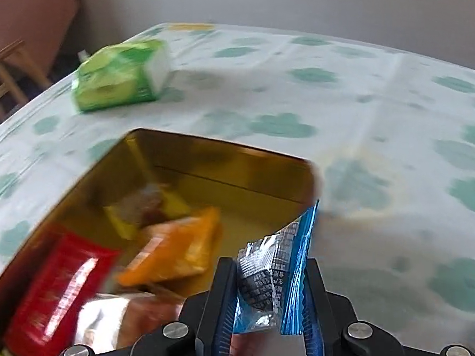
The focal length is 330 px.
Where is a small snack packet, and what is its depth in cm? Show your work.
Position in the image: (179, 248)
Edges: (160, 223), (178, 277)
Span in pixels = sqrt((178 - 160)^2 + (277 - 223)^2) = 57 px
Real span ≈ 3.8 cm
Distance = focal length * real span / span in pixels = 330 * 3.8 / 57 = 22.0 cm
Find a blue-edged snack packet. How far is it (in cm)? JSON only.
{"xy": [271, 264], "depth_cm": 10.5}
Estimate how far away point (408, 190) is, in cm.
26.1
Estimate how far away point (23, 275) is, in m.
0.189
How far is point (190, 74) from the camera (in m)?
0.457
